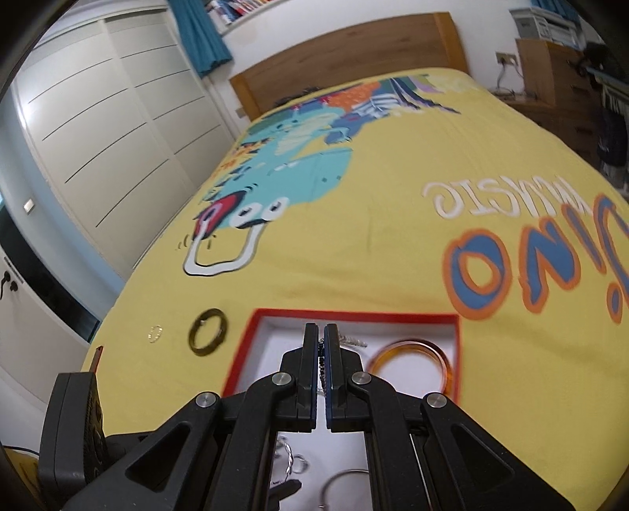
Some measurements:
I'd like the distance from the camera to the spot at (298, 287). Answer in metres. 0.299
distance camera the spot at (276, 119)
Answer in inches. 45.5
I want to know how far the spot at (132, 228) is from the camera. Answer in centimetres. 96.3
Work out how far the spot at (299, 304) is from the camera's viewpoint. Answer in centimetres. 28.2
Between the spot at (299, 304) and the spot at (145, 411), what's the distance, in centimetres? 32.3
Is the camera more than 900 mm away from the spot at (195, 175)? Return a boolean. True
